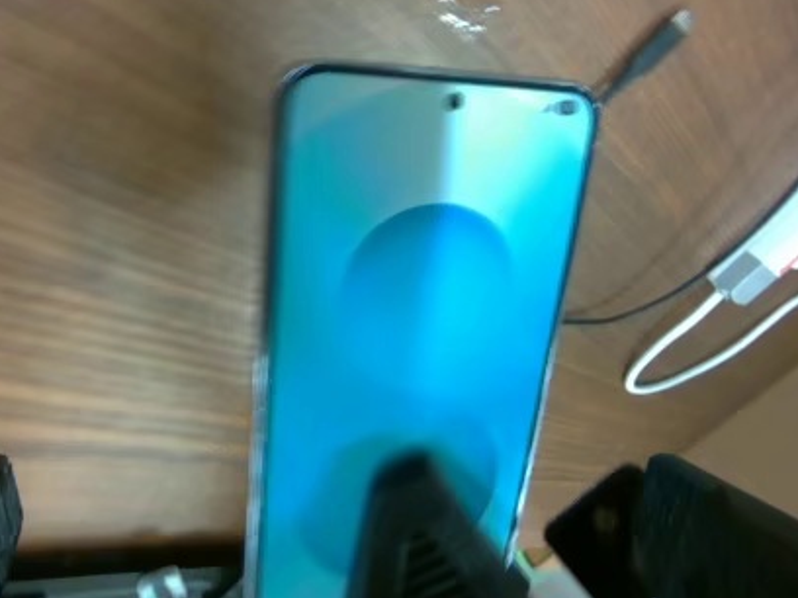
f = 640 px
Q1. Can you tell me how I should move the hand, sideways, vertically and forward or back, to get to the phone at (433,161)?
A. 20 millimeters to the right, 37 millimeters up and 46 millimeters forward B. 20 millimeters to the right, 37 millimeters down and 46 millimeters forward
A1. A.

